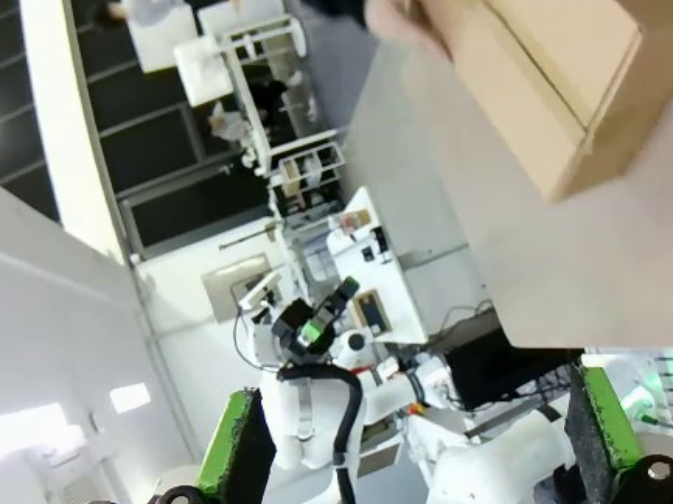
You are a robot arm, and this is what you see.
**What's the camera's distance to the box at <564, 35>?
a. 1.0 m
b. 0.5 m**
b

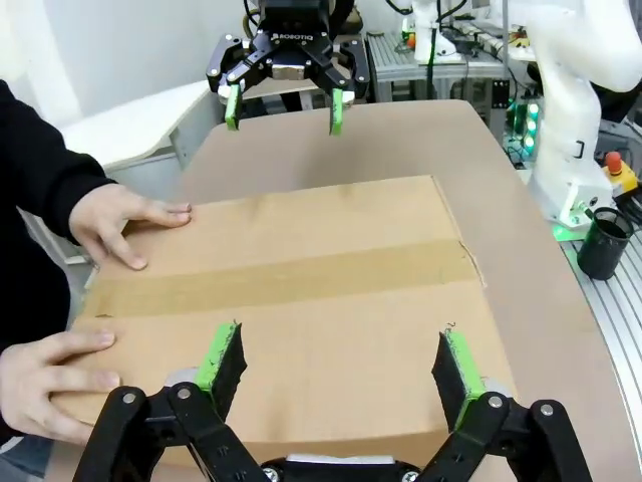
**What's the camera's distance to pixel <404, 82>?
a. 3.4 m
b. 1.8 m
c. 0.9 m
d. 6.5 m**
b

